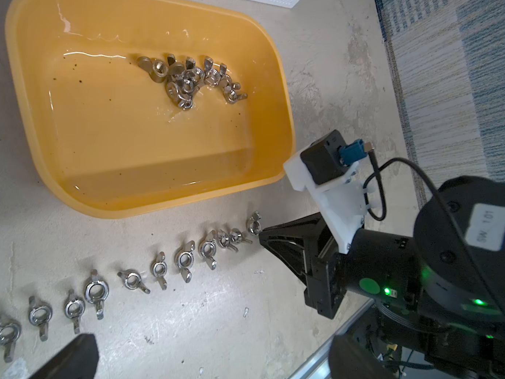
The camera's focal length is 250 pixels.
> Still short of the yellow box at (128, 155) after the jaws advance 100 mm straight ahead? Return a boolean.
True
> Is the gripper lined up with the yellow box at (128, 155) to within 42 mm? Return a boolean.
False
